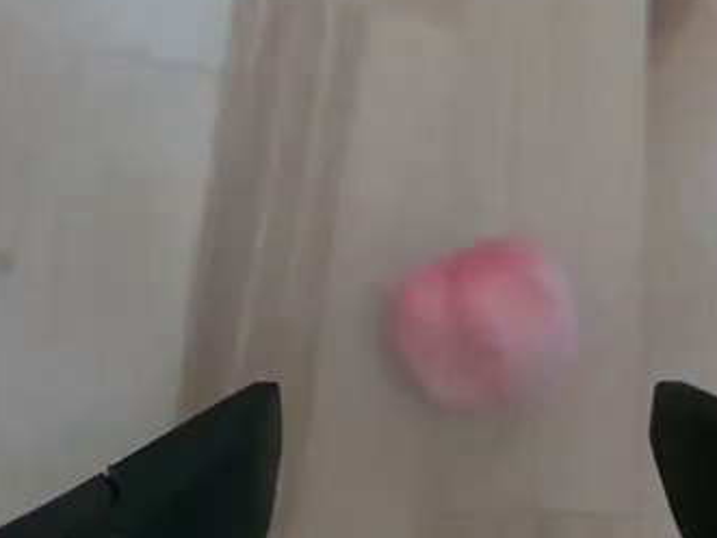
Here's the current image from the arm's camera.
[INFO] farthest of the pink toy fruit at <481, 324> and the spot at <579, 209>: spot at <579, 209>
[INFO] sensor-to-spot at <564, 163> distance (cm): 15.7
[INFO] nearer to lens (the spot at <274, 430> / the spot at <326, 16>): spot at <274, 430>
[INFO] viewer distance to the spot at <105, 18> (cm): 14.3
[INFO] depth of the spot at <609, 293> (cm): 15.2
